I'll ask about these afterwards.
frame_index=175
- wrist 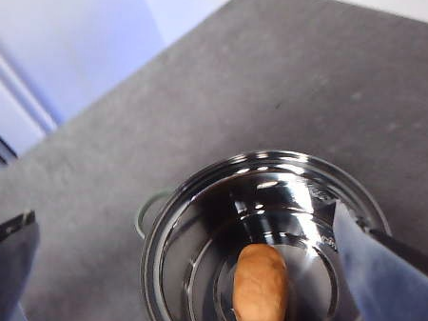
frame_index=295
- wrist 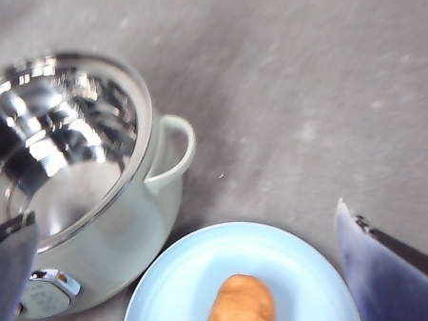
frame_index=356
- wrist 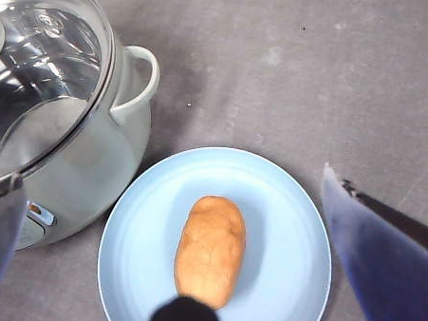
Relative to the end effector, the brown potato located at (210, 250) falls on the right.
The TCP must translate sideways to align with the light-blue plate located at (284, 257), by 0.093 m to the right.
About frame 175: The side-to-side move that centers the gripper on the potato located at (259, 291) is 0.067 m to the right.
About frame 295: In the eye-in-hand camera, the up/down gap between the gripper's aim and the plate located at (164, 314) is 0.220 m down.
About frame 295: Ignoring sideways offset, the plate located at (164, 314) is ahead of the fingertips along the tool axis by 0.196 m.
